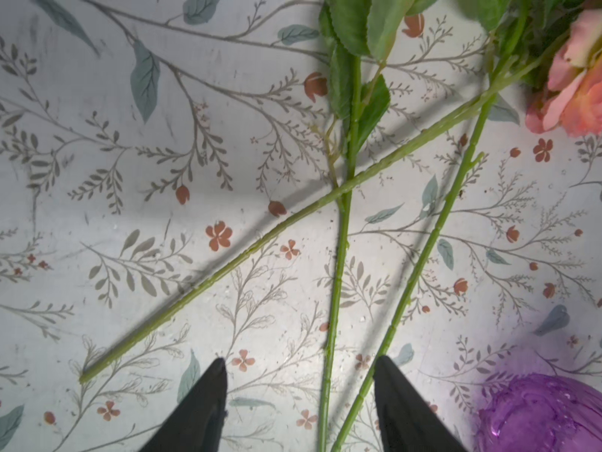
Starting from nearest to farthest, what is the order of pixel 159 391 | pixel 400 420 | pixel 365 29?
pixel 400 420, pixel 365 29, pixel 159 391

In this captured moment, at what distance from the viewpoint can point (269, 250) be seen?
0.537 ft

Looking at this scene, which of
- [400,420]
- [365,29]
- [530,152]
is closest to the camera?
[400,420]

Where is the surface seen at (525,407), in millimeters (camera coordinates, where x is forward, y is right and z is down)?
(193, 172, 130)

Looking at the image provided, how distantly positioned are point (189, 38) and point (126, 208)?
9.8 centimetres

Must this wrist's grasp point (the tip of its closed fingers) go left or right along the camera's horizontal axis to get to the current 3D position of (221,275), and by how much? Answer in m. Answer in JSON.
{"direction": "left", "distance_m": 0.047}

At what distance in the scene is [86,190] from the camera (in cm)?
14.5

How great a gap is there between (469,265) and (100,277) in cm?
24.5

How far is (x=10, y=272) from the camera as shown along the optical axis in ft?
0.471

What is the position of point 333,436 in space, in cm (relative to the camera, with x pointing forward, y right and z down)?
(18.4, 2.4, 14.3)

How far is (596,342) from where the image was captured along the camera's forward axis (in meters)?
0.210

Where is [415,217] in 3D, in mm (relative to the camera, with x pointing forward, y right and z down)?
(175, 79, -5)

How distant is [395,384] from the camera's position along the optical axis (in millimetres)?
78

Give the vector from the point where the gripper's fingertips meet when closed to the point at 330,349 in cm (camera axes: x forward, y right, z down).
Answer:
(7.8, 2.1, 2.7)

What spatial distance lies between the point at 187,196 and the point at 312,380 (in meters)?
0.142

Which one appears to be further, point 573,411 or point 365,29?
point 573,411

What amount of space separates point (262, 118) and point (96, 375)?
0.590 ft

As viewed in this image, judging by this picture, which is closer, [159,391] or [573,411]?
[159,391]

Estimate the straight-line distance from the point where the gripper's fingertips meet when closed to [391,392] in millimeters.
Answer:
33

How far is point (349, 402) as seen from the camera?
0.183m

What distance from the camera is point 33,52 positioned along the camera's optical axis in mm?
135

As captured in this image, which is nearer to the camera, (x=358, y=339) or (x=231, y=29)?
(x=231, y=29)

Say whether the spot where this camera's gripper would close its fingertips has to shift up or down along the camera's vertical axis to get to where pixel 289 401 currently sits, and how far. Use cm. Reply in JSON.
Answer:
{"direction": "down", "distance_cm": 6.3}

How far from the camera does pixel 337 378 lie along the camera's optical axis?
17.9 cm

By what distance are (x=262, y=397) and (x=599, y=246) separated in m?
0.280

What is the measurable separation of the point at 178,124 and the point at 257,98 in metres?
0.048

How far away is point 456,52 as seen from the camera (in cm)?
16.8
